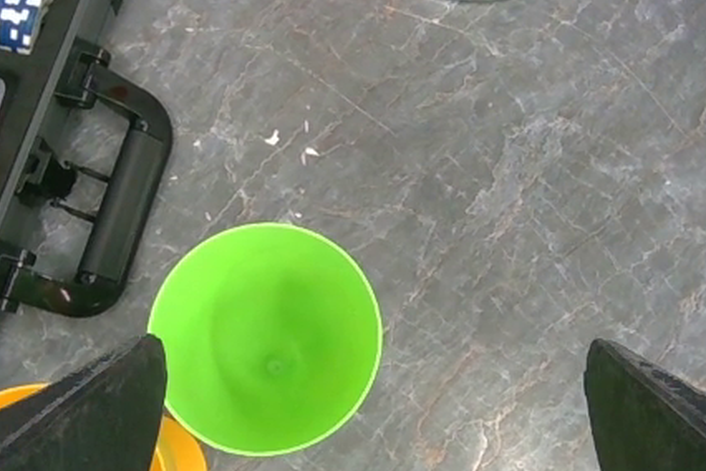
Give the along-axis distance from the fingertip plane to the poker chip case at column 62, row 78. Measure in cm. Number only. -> 24.8
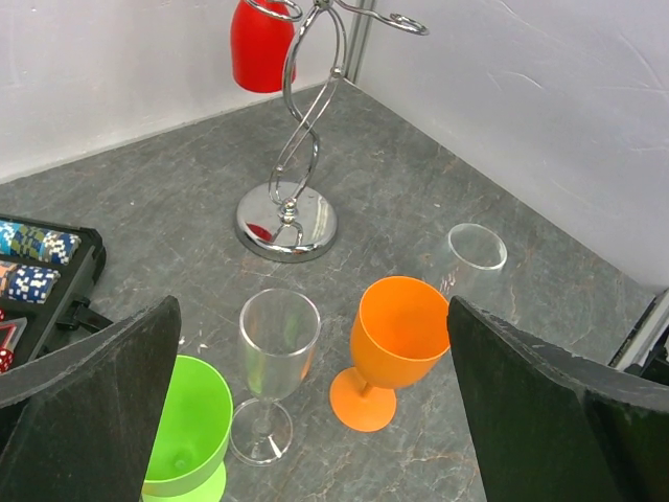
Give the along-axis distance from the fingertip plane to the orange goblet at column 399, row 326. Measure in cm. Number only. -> 13.6
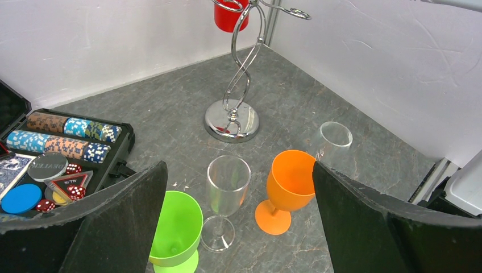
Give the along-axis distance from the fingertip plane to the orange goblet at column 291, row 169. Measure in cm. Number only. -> 14.3
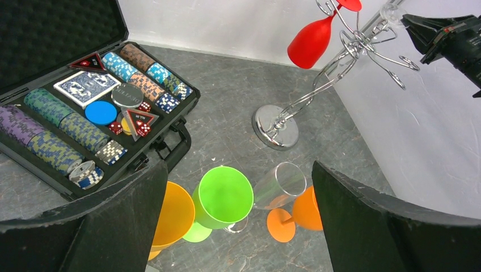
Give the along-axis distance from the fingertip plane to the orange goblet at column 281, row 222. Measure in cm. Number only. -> 11.9
